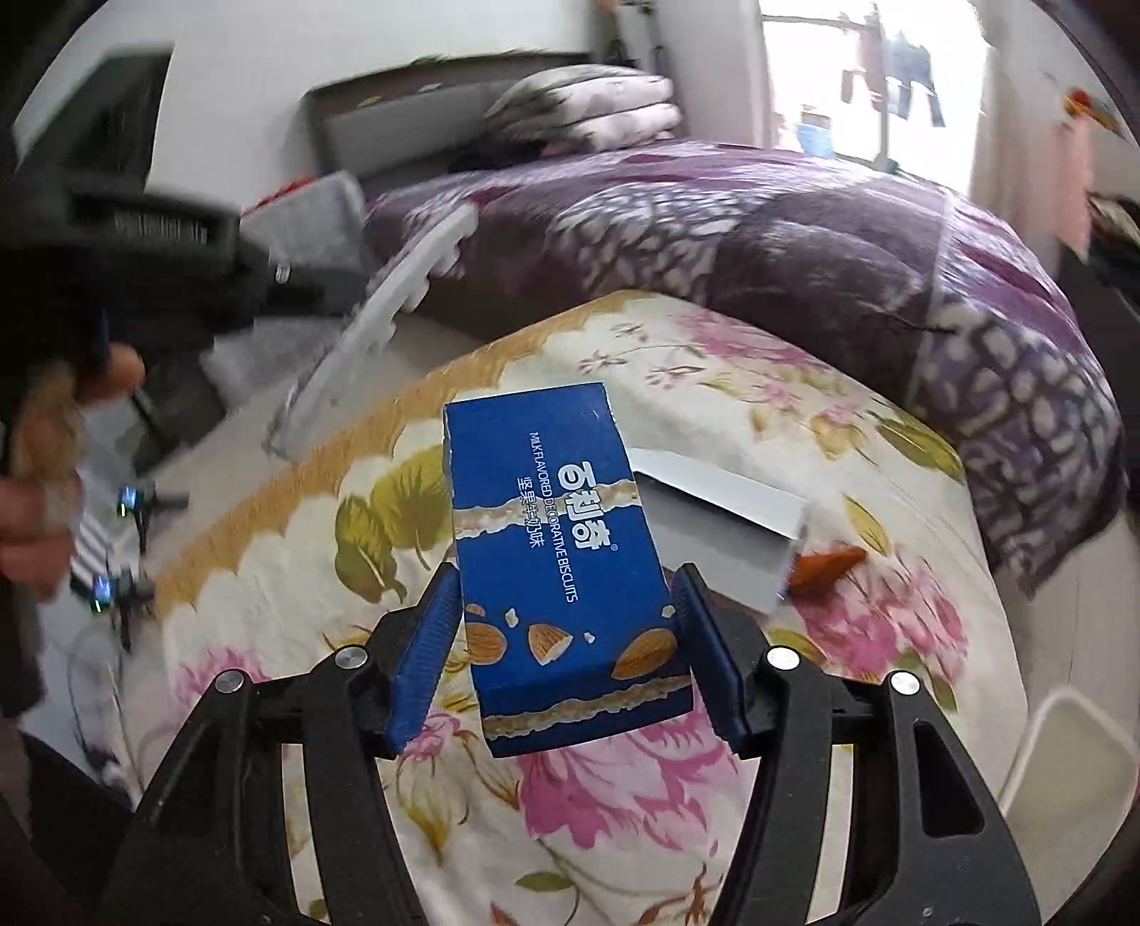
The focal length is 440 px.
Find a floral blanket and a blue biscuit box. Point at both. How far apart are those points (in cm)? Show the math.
Floral blanket: pixel (619, 830), depth ≈ 15.5 cm
Blue biscuit box: pixel (571, 628), depth ≈ 10.5 cm
Offset across the image ≈ 13.6 cm
Depth offset = 15.5 - 10.5 = 5.0 cm
Straight-line distance = √(offset across the image² + depth offset²) = √(13.6² + 5.0²) = 14.5 cm
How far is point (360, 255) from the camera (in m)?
1.130
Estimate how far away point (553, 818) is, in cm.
16.4
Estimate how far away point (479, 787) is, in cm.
17.9
